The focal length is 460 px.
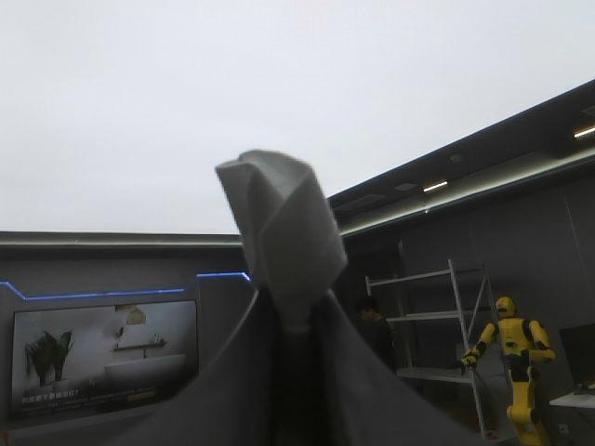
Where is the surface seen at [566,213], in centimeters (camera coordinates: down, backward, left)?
(12.5, -436.0, -255.7)

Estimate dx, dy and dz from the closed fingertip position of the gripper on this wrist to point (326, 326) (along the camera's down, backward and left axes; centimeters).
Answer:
(-0.6, 2.6, -0.5)

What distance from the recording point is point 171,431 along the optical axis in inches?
2.39

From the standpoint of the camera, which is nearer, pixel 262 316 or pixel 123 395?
pixel 262 316

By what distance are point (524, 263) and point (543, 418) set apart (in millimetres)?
1415

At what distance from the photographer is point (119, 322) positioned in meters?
4.73

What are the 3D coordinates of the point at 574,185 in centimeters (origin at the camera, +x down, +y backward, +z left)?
(-13.7, -436.4, -262.9)

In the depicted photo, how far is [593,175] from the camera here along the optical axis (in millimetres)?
4254

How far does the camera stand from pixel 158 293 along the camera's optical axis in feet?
16.90

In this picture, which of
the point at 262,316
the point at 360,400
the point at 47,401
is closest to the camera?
the point at 360,400

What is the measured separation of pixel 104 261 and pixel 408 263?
349.4 centimetres

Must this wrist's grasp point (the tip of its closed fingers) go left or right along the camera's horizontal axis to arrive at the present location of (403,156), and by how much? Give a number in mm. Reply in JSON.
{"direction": "right", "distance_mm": 736}

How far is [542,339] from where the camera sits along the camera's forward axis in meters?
3.69

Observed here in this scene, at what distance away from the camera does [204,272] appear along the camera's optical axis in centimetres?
555.2

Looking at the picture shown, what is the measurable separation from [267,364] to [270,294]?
28 mm

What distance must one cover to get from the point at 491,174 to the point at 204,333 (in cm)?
344.1

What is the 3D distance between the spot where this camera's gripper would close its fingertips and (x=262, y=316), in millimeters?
24

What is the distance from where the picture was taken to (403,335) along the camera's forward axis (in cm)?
531.5

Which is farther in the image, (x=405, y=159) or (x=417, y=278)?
(x=417, y=278)

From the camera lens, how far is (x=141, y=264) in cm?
527.3

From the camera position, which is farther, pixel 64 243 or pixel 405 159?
pixel 64 243

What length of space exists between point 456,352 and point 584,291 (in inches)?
52.92

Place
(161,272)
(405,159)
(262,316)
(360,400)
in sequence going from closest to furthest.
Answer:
(360,400) → (262,316) → (405,159) → (161,272)

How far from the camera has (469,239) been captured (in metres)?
5.04

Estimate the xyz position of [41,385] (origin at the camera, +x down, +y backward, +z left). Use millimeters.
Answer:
(1665, -4168, 2265)

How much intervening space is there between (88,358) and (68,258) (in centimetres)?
110.2

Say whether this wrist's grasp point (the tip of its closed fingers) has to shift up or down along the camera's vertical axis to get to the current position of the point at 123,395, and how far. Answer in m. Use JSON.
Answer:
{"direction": "down", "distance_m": 1.831}
